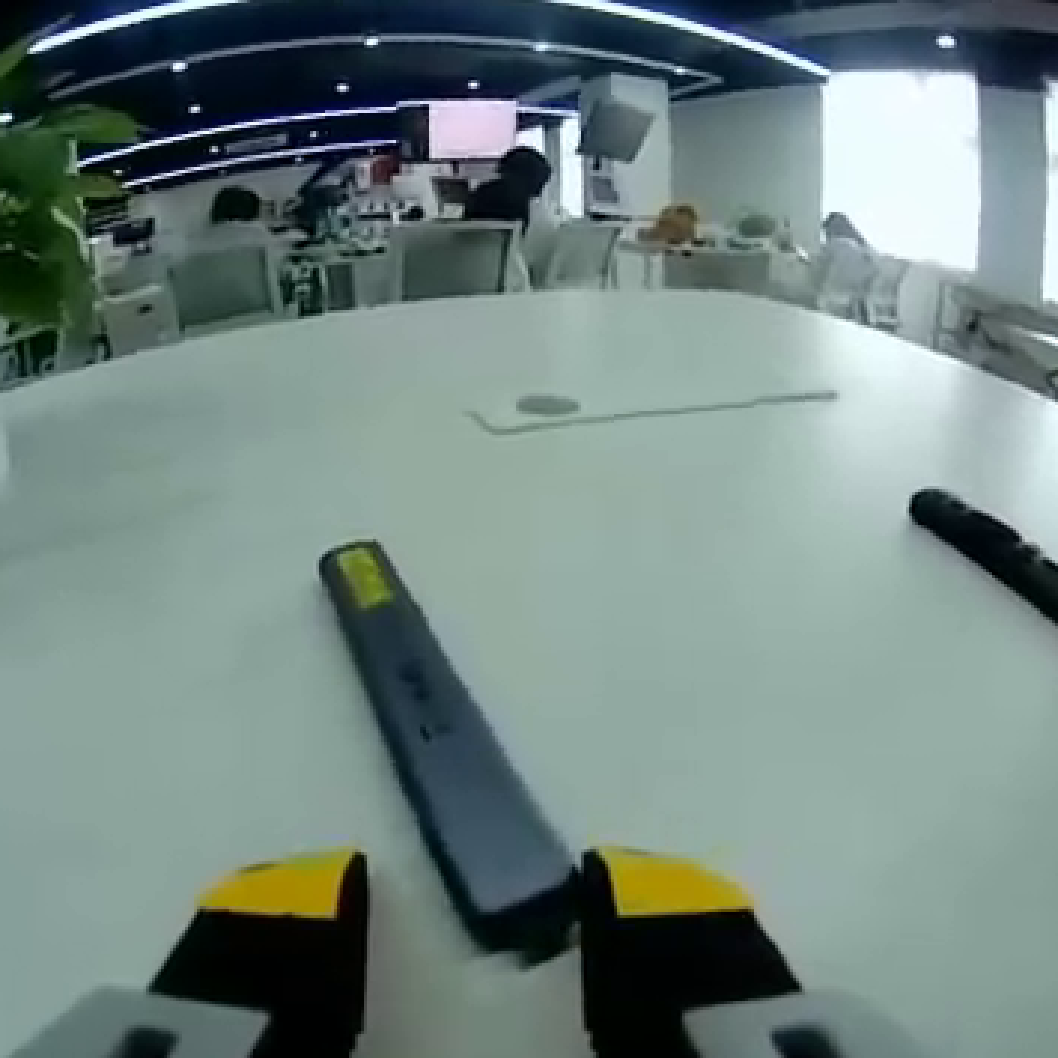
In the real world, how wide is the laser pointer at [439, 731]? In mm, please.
24mm

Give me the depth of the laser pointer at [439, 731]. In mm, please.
144mm

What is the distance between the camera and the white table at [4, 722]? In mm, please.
163mm

